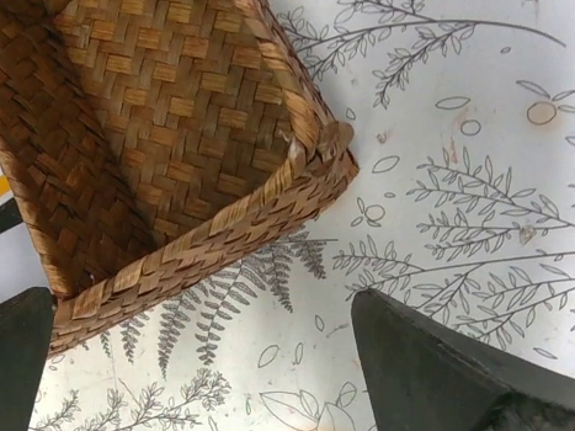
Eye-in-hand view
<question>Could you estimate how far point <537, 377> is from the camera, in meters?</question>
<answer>0.092</answer>
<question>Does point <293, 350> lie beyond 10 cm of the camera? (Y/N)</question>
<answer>Y.</answer>
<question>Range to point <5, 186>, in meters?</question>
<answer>0.236</answer>
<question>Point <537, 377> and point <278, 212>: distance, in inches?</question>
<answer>3.6</answer>
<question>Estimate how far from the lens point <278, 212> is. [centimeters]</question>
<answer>16.9</answer>
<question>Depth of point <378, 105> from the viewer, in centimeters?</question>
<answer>21.4</answer>
